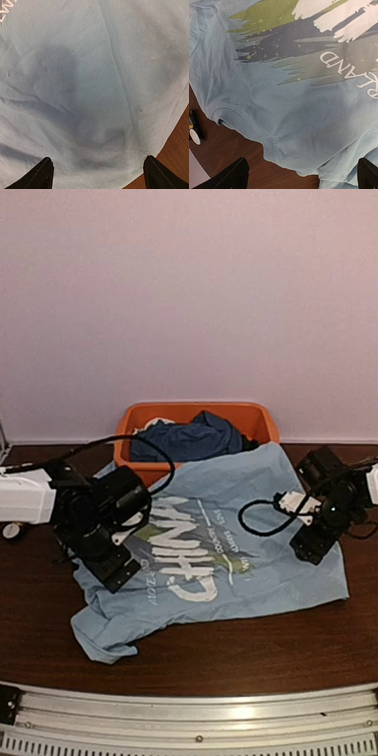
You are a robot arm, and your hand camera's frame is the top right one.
How long is a straight line from the fingertips to the small black case located at <191, 122>? My estimate: 277 millimetres.
which closer to fingertip, the small round silvery disc located at <194, 137> or the sleeve hem located at <270, 141> The sleeve hem is nearer.
